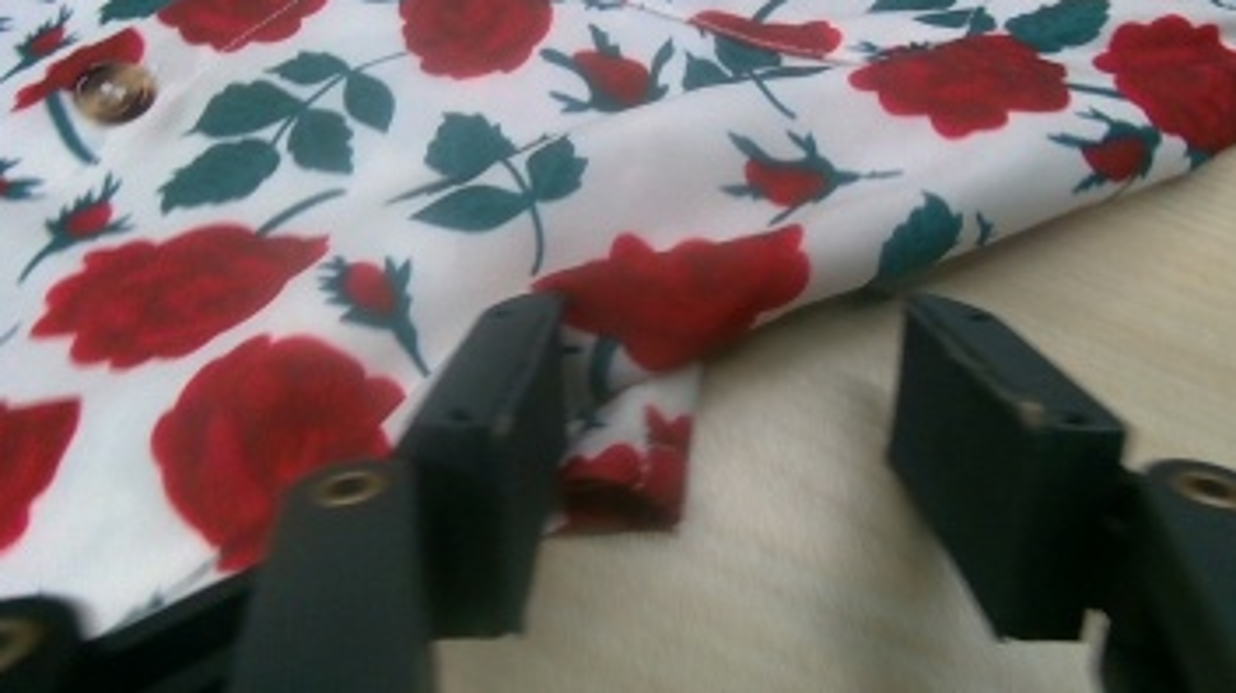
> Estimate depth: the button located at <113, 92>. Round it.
Approximately 0.14 metres.
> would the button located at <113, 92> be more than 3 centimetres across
No.
